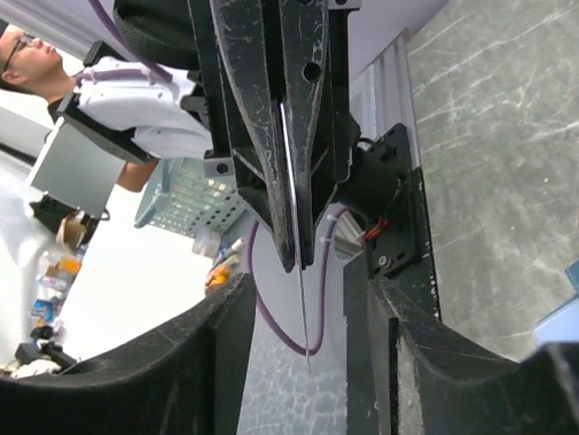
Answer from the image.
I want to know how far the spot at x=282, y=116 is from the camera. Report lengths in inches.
7 in
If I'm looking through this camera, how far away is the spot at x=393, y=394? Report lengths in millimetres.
103 mm
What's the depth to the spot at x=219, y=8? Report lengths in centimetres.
19 cm
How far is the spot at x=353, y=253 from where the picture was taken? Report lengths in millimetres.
516 mm
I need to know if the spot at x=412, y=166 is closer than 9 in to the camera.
No
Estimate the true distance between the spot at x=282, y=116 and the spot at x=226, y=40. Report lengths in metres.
0.04 m
